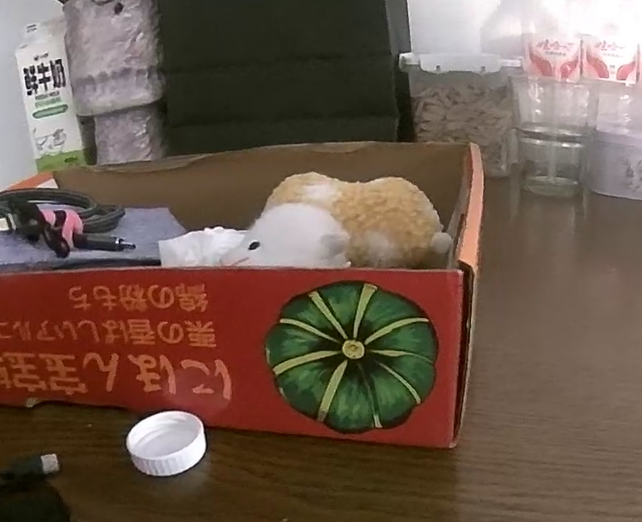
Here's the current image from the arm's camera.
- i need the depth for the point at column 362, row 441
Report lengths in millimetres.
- 225 millimetres
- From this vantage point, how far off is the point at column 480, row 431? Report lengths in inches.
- 9.1 inches
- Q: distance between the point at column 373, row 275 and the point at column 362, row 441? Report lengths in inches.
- 2.7 inches
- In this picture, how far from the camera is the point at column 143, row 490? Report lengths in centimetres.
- 21.0 centimetres
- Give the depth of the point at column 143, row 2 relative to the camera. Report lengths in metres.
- 0.659 metres
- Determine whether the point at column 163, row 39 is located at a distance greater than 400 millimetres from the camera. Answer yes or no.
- yes
